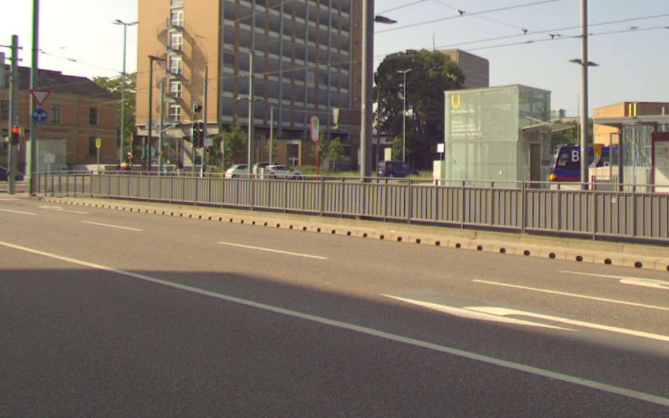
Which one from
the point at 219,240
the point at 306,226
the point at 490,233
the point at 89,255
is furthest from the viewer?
the point at 306,226

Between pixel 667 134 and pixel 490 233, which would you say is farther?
pixel 667 134

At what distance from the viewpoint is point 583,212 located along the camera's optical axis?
11.3 meters

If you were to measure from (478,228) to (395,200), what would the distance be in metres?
2.00

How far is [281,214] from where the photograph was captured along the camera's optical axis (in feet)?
58.5

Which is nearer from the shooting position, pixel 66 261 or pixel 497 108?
pixel 66 261

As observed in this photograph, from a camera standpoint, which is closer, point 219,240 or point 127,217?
point 219,240

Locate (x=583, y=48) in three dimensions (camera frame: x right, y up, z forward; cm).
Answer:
(849, 529, 2214)

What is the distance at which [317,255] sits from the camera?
1139 centimetres

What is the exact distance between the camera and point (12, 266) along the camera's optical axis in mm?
10056

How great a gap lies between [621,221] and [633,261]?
97 centimetres

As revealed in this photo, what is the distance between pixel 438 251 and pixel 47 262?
6.08 metres

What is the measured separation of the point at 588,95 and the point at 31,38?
2280cm

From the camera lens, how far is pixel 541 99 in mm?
26421

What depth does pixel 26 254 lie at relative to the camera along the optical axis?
36.9ft

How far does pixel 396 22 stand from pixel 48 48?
883 inches

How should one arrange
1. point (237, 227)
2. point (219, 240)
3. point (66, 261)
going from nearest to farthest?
point (66, 261) → point (219, 240) → point (237, 227)

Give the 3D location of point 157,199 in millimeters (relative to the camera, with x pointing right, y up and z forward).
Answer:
(-5405, 341, 22324)

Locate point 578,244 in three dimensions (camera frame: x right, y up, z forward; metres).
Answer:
(4.11, -0.59, 11.24)

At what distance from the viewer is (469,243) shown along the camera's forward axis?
1255 cm

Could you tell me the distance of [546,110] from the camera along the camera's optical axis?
2374 centimetres

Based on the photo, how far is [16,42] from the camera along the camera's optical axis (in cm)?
3273

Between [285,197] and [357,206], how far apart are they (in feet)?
8.60
